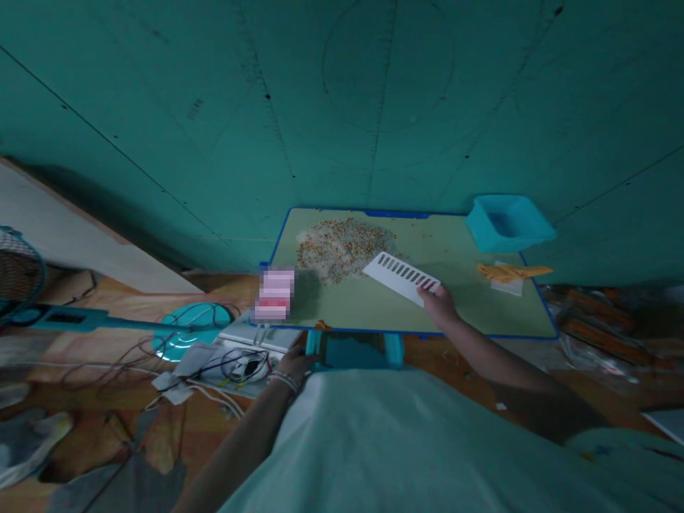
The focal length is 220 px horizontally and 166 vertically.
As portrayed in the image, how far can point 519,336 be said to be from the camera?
0.421m

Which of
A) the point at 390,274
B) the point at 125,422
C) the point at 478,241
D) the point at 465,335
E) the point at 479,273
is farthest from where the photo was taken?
the point at 125,422

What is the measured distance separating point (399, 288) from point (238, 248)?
0.809 metres

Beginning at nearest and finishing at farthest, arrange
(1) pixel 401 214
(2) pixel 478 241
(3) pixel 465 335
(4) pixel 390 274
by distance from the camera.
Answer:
(3) pixel 465 335 < (4) pixel 390 274 < (2) pixel 478 241 < (1) pixel 401 214

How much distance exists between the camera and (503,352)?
1.004 feet

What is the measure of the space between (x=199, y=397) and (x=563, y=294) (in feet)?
5.743

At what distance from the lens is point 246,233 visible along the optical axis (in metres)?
0.884

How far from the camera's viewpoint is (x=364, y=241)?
55.4cm

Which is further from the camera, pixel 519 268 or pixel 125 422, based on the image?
pixel 125 422

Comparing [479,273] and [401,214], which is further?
[401,214]

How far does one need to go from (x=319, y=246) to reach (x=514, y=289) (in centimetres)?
46.9

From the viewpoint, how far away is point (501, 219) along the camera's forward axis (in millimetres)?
604

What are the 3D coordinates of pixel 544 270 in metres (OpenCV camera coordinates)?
(0.457, 0.040, 0.478)

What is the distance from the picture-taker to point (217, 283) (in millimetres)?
1265

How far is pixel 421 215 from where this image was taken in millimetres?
646

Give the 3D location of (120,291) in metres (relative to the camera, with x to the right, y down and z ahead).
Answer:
(-1.161, 0.243, 1.263)

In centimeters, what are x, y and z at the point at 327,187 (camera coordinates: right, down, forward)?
(-3.9, -24.6, 61.0)

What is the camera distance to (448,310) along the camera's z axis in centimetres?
36.7

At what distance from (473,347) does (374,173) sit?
516 mm

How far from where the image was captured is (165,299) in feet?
4.104

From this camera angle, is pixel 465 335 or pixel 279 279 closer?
pixel 465 335

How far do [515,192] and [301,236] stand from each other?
553 millimetres

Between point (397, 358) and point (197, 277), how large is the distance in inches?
49.16
